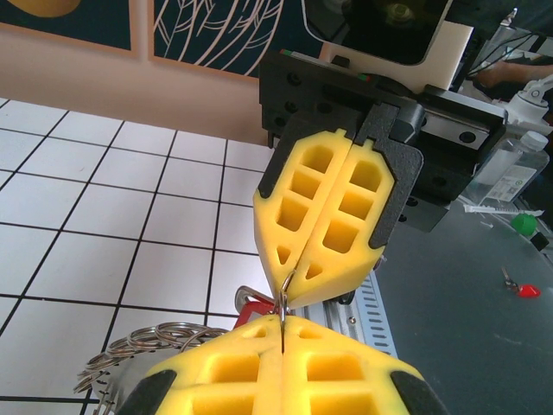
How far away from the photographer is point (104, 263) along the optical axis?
422 mm

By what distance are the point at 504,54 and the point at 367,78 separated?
66.5 centimetres

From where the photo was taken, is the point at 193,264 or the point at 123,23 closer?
the point at 193,264

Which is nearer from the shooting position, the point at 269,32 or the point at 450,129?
the point at 450,129

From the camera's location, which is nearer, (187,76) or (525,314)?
(525,314)

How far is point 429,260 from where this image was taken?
563 mm

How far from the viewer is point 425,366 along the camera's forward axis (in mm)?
421

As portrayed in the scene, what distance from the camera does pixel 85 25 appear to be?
0.608 m

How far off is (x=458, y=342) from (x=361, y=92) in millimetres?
446

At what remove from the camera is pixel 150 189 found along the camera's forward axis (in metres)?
0.536

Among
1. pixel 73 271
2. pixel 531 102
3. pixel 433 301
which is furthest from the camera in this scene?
pixel 531 102

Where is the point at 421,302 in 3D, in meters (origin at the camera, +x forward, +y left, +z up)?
(0.494, -0.213, -0.135)

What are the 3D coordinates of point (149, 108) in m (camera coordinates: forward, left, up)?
(0.706, 0.259, 0.209)

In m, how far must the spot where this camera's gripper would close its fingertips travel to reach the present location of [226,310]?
0.337

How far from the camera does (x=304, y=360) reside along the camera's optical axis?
70 mm

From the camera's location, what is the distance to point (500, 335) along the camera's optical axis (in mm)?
482

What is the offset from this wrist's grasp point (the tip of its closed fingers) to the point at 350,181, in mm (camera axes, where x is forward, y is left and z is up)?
(38, -28, 45)

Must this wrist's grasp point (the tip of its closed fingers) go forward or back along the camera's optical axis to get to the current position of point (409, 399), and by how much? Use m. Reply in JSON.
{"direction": "back", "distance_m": 0.037}

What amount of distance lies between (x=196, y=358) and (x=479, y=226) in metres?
0.732

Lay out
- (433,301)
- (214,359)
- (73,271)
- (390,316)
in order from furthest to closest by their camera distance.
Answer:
(433,301) > (390,316) > (73,271) > (214,359)

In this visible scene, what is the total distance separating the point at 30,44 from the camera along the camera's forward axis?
2.043 ft

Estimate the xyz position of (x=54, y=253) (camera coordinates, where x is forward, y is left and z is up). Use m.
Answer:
(0.415, 0.270, -0.054)

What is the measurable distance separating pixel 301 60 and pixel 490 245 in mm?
641

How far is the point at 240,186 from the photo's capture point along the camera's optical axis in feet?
1.943

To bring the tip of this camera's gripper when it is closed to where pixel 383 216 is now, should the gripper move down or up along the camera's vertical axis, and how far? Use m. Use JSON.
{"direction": "up", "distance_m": 0.032}

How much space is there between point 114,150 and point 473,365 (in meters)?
0.631

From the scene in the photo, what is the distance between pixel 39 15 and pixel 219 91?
332mm
